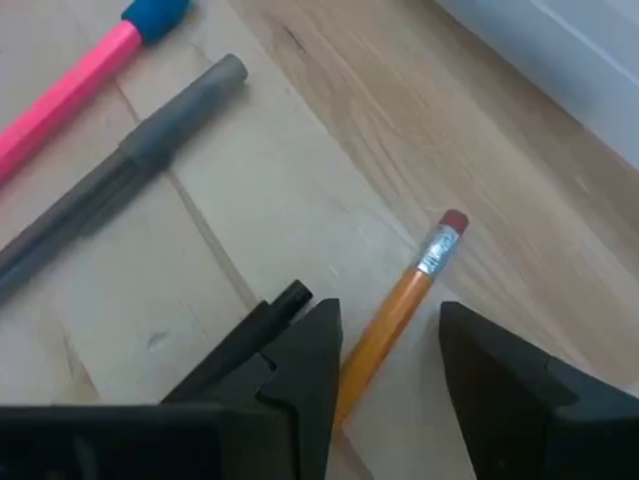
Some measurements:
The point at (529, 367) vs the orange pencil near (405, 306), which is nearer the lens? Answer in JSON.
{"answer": "point at (529, 367)"}

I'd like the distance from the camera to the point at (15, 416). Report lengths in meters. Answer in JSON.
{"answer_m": 0.037}

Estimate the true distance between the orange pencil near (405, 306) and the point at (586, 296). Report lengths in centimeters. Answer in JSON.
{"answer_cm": 5.0}

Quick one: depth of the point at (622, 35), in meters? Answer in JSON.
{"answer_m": 0.101}

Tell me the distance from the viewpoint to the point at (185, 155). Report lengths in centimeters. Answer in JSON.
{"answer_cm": 12.5}

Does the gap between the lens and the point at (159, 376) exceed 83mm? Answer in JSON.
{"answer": true}

